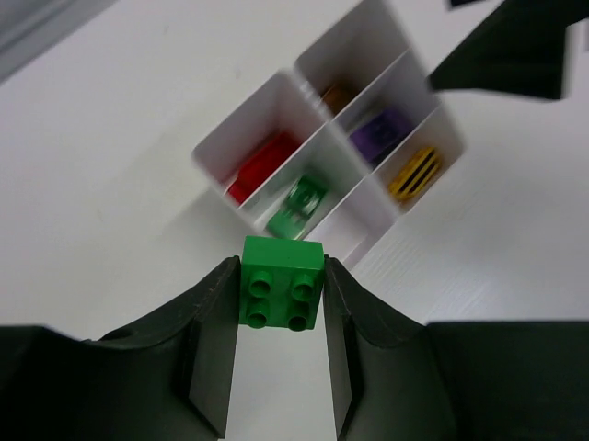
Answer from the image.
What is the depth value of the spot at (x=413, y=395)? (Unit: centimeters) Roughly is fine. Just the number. 4
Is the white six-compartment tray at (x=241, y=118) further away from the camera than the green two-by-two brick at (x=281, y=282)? Yes.
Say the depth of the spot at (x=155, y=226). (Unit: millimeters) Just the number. 362
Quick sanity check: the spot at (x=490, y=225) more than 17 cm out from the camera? Yes.
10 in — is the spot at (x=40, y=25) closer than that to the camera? No.
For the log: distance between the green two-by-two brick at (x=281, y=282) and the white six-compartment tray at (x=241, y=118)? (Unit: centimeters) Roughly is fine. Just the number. 17
